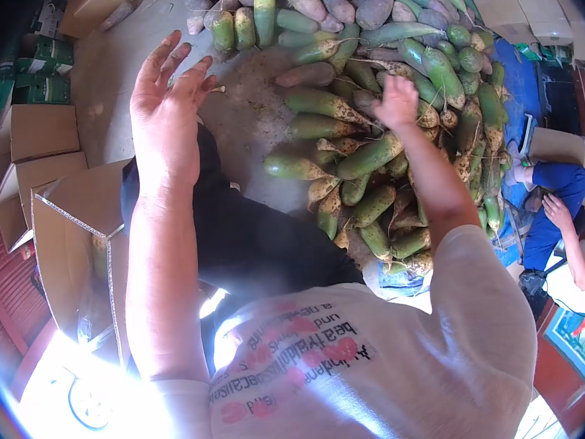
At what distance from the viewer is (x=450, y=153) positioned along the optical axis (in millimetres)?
526

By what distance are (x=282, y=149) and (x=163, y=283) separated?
518 mm

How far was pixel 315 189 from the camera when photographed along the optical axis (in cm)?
60.5

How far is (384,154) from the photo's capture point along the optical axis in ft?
1.59

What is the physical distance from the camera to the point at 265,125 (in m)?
0.58

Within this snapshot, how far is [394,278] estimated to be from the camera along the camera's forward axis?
2.581 ft

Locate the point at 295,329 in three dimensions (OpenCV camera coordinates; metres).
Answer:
(0.002, 0.107, 0.200)

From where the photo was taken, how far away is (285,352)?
18.3 cm

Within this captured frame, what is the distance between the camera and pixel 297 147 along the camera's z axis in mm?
590

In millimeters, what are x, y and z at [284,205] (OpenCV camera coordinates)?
(-24, -41, 658)

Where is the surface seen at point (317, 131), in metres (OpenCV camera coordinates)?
(0.063, -0.224, 0.542)

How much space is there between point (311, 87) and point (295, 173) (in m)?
0.23

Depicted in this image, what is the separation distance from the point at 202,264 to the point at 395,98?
17.78 inches

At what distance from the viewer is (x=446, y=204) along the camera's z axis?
26.7 cm

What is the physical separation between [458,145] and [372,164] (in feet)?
0.92

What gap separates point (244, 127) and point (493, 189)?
0.83 metres

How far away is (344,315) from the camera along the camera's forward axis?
0.20 m

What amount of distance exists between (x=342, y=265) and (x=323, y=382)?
10.09 inches
